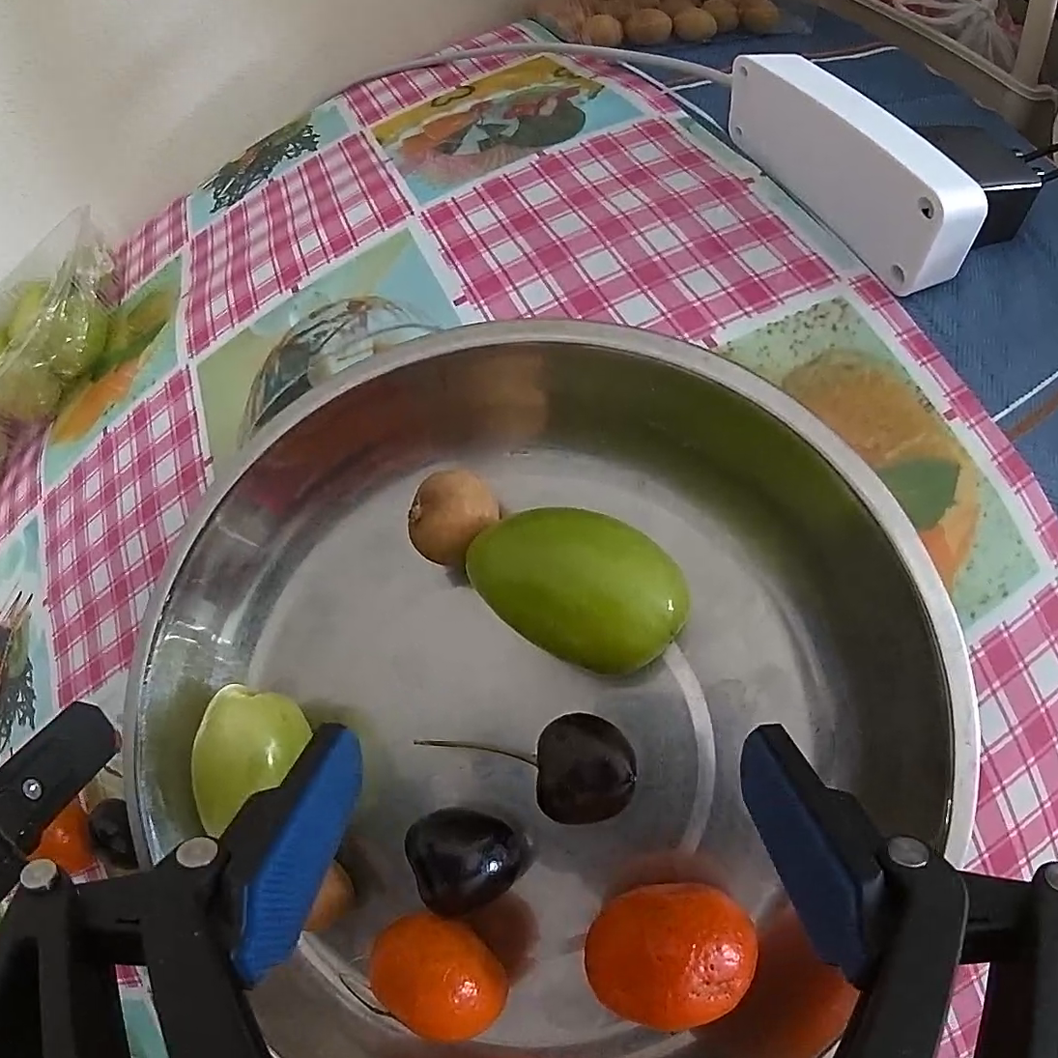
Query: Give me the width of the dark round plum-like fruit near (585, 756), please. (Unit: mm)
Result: around 24 millimeters
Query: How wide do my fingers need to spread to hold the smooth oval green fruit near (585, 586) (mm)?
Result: around 35 millimeters
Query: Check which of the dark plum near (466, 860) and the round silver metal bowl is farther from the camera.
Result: the round silver metal bowl
